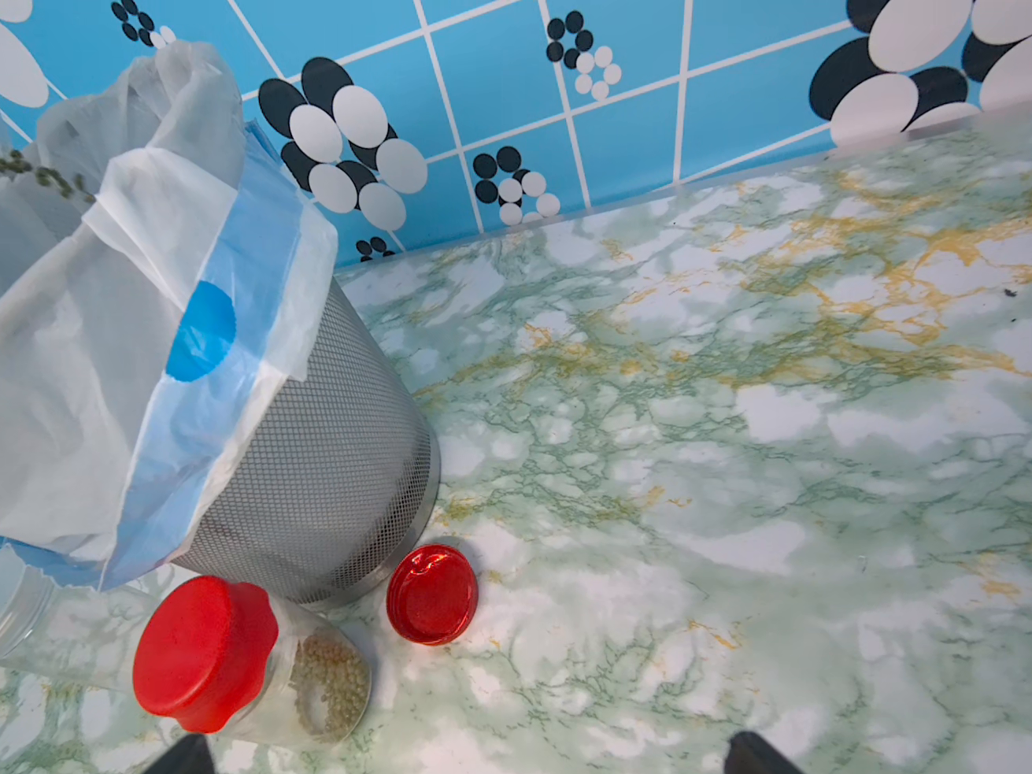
If the red lid located at (213, 627) were pushed a little toward the left edge of the frame, would it get farther from the centre?
Answer:
Yes.
Suppose someone pokes the red lid located at (213, 627) so it slides right in the picture; does it go away from the centre or toward the centre of the frame?
Answer:
Toward the centre.
